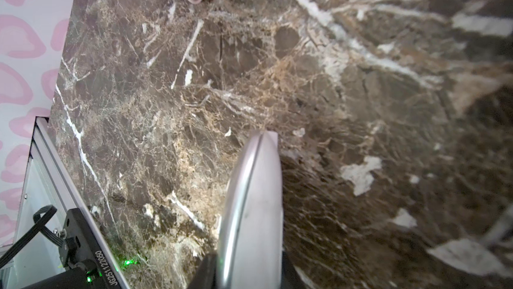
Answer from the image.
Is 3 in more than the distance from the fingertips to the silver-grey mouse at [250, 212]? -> Yes
